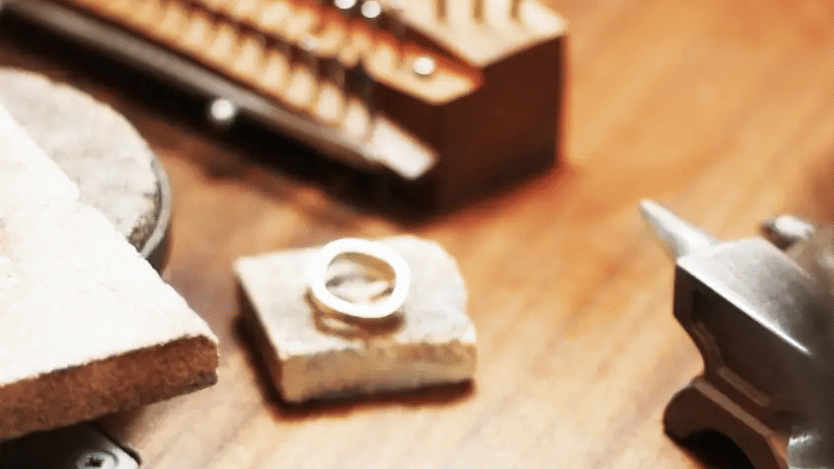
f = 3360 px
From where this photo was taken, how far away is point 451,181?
~77.5 cm
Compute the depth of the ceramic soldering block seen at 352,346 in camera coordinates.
~70.5 cm
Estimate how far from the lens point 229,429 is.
~70.1 cm
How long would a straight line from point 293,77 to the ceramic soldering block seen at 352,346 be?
~10.5 cm
